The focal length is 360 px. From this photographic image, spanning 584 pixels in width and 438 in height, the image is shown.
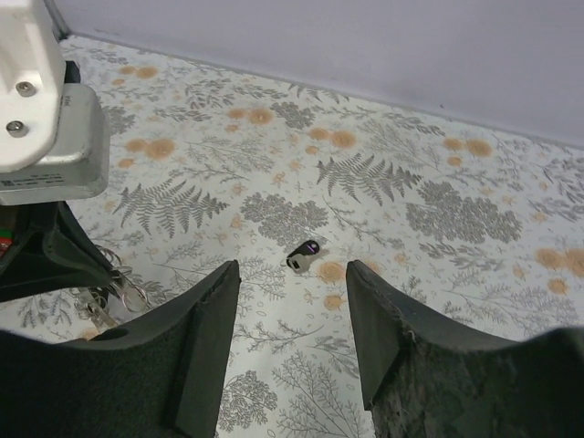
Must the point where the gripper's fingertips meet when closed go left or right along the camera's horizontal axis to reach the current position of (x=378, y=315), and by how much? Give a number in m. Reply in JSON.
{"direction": "right", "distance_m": 0.023}

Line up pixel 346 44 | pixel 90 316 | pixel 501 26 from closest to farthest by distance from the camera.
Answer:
pixel 90 316
pixel 501 26
pixel 346 44

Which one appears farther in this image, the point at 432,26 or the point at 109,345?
the point at 432,26

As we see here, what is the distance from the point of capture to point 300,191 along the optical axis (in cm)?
51.2

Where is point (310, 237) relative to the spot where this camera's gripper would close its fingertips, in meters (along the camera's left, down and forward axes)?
(-0.021, 0.000, 0.318)

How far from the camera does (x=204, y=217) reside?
0.485 m

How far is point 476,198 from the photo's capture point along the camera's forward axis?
0.508m

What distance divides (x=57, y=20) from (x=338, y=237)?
2.585 feet

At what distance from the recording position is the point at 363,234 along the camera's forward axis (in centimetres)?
47.1

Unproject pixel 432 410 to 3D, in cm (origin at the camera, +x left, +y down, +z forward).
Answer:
(-2.4, 3.3, 6.3)

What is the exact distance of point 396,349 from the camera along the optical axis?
0.259 ft

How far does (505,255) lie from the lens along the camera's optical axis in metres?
0.454

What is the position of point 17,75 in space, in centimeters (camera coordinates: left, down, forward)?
(10.1, -5.4, 12.9)

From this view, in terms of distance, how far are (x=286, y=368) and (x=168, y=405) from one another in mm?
327

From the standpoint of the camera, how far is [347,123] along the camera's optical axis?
1.960 feet

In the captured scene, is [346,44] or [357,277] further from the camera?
[346,44]

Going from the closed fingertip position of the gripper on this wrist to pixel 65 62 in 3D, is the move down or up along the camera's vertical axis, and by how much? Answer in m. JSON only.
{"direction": "up", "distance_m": 0.082}

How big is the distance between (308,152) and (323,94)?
15.2 centimetres

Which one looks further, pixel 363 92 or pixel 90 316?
pixel 363 92

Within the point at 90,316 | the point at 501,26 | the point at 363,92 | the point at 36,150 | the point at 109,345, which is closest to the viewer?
the point at 109,345

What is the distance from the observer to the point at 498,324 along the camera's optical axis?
15.84 inches

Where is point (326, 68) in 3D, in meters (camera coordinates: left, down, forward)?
(-0.056, -0.279, 0.643)

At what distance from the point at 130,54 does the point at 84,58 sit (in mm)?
89

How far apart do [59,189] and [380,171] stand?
0.458 meters

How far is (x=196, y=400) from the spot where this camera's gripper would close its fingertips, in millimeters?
71

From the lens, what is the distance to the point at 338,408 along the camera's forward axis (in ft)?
1.156

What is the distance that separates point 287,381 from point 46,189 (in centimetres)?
30.2
